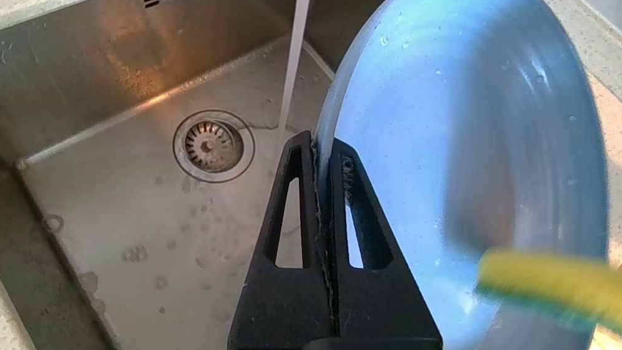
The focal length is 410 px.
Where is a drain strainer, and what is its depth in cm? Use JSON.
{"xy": [213, 139], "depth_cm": 61.1}
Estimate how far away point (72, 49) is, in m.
0.46
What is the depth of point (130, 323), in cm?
48.7
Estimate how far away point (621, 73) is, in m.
0.46
